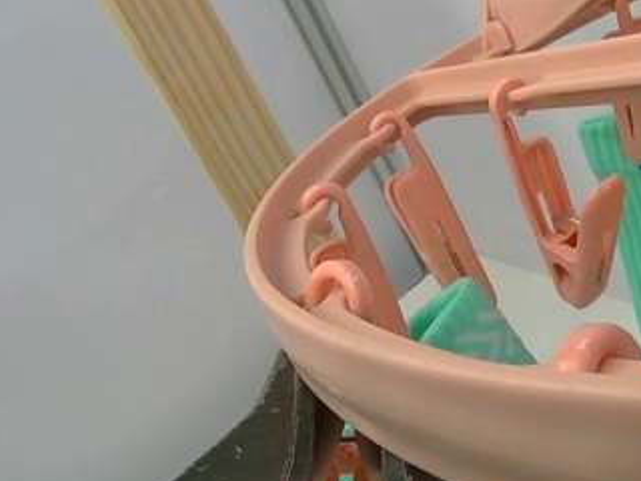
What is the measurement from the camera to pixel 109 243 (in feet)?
2.624

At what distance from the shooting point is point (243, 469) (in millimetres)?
89

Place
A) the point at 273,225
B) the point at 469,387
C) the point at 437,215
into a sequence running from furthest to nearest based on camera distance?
the point at 437,215, the point at 273,225, the point at 469,387

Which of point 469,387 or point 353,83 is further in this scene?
point 353,83

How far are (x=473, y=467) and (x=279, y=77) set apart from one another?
0.794m

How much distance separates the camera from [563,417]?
79mm

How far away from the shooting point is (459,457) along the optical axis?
0.089 m

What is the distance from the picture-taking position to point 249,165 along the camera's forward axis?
43.0cm

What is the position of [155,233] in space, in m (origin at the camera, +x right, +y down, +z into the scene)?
(-0.168, -0.007, 0.820)

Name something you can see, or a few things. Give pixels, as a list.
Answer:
- hanger (597, 443)

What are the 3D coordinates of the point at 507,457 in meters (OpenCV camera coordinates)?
(0.021, 0.024, 0.085)

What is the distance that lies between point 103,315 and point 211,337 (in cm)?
12.2

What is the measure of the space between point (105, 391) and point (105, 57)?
0.337 m

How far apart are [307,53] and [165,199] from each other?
22.1 centimetres

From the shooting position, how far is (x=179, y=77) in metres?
0.401

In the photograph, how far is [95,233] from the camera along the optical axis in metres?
0.791

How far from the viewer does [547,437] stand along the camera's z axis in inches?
3.19

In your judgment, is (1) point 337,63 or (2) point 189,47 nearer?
(2) point 189,47
